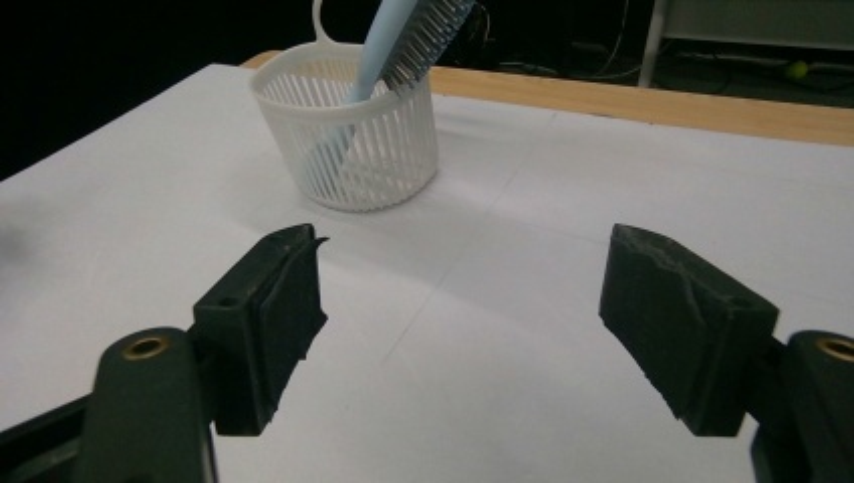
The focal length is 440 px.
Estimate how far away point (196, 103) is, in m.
0.545
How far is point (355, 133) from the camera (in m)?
0.280
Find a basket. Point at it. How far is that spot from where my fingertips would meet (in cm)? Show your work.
Where the fingertips would meet: pixel (460, 266), depth: about 11.2 cm
Basket: pixel (359, 147), depth: about 29.0 cm
Forward = object depth - fingertip depth = 29.0 - 11.2 = 17.8 cm
Right of the fingertips: about -5.3 cm
Down from the fingertips: about -6.8 cm
Distance = sqrt(forward^2 + right^2 + down^2) = sqrt(17.8^2 + (-5.3)^2 + (-6.8)^2) = 19.8 cm
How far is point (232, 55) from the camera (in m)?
1.305
